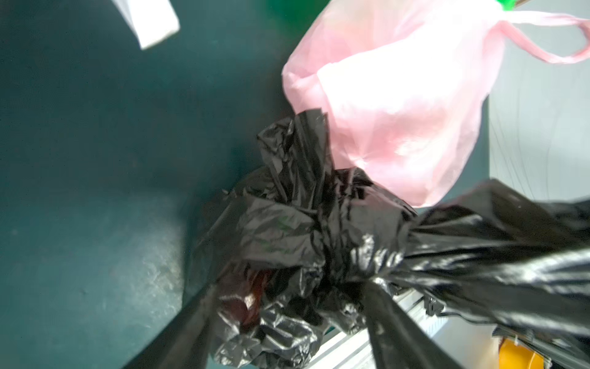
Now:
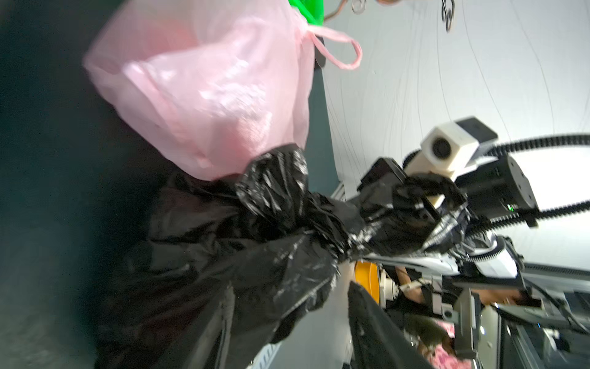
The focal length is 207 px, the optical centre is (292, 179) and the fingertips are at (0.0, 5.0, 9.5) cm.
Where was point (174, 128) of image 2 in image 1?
[340, 125]
